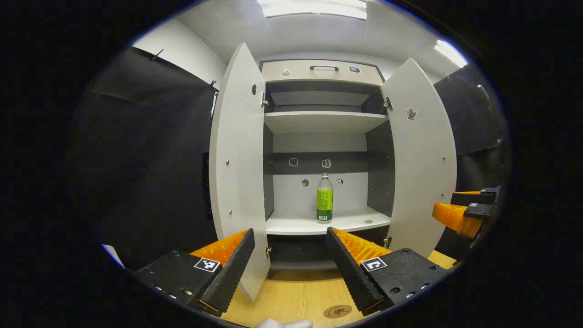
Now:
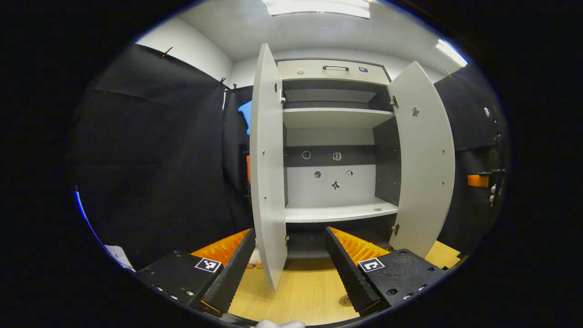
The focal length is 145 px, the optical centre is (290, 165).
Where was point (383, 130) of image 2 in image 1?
[376, 134]
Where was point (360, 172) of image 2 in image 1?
[352, 181]
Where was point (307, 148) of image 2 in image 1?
[295, 154]
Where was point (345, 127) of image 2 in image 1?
[335, 132]
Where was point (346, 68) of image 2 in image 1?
[335, 68]
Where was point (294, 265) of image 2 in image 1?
[279, 275]
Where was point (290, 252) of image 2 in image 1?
[274, 262]
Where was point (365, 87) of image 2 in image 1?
[357, 89]
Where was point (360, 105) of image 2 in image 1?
[351, 109]
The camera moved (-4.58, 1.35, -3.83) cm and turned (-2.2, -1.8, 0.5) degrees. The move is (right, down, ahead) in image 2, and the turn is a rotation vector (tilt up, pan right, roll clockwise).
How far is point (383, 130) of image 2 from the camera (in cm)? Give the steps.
In image 1: (376, 134)
Lens distortion: too large to triangulate
Depth by eye ≈ 56.8 cm
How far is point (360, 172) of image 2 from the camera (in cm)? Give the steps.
In image 1: (352, 181)
Lens distortion: too large to triangulate
Depth by eye ≈ 70.5 cm
